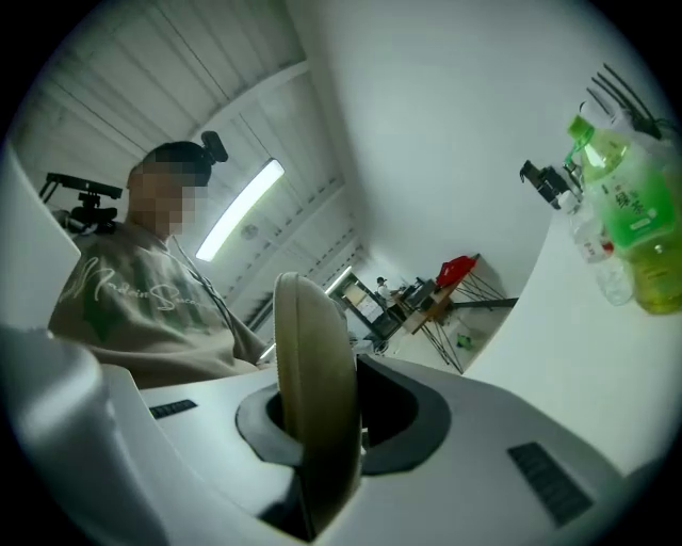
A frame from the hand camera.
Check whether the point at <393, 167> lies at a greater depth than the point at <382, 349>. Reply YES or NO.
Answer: NO
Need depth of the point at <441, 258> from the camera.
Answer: ~188 centimeters
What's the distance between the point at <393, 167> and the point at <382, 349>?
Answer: ~448 centimeters
